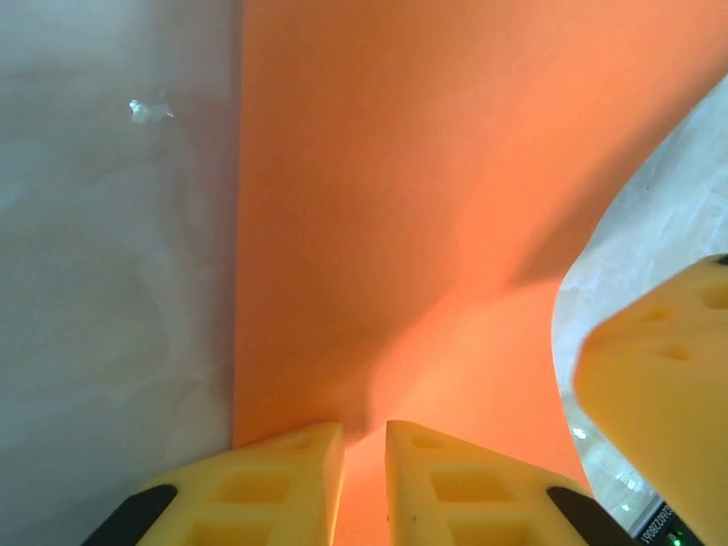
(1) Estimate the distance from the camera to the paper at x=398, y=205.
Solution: 82 mm
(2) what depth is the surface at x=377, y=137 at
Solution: 74 mm
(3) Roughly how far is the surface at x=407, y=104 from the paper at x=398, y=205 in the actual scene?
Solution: 17 mm
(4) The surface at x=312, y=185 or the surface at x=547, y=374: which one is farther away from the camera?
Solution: The surface at x=547, y=374
